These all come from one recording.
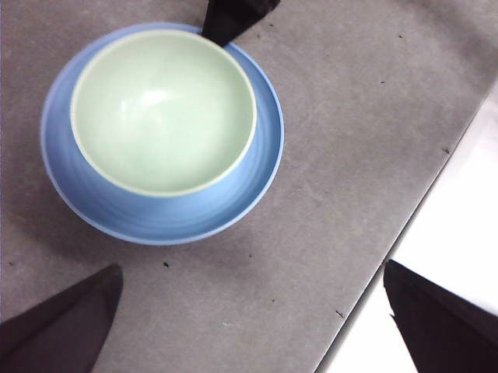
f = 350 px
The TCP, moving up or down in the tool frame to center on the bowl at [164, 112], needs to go 23 mm up.
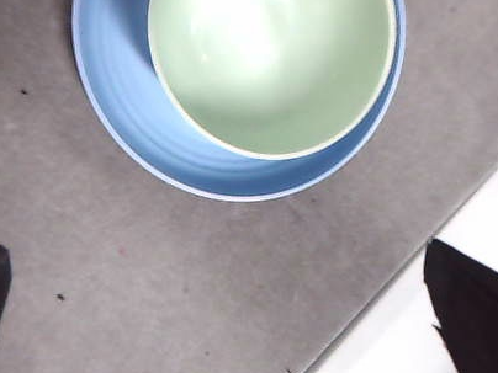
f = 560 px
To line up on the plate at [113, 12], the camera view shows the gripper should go up.
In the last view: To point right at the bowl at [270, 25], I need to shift 30 mm right and 6 mm up.
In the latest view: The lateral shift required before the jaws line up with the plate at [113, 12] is 63 mm left.
